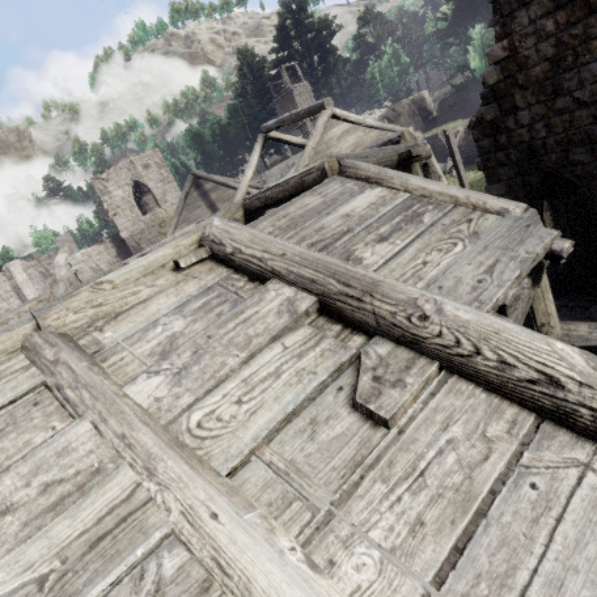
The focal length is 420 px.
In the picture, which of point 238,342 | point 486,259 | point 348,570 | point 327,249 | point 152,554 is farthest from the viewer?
point 327,249

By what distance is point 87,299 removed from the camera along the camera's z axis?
392 cm

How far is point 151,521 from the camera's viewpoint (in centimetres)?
237

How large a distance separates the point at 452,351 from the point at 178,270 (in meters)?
2.88

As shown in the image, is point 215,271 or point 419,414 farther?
point 215,271

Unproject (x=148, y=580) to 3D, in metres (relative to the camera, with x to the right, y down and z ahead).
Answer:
(-0.82, 1.54, 2.16)

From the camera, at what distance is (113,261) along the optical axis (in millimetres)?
35011

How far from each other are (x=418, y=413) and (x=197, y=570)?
5.52 ft

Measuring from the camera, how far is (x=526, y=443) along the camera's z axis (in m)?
2.64

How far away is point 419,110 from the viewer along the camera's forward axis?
154 ft

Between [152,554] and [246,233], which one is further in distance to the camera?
[246,233]

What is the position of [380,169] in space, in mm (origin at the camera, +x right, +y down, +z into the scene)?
(1100, -1738, 5890)

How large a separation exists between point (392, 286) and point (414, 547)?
1.93 metres

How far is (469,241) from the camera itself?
15.0 feet

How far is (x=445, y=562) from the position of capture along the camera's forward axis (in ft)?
7.00

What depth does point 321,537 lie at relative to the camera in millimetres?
2259

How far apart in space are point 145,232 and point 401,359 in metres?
34.6

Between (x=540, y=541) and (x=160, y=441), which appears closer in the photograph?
(x=540, y=541)

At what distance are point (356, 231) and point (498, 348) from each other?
7.79 feet

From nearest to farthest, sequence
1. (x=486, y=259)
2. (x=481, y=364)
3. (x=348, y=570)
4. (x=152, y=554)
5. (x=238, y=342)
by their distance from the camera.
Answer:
(x=348, y=570) → (x=152, y=554) → (x=481, y=364) → (x=238, y=342) → (x=486, y=259)

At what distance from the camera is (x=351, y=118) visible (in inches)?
683

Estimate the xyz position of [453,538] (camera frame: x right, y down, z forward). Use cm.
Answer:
(83, 129, 222)

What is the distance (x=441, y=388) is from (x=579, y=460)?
87 cm
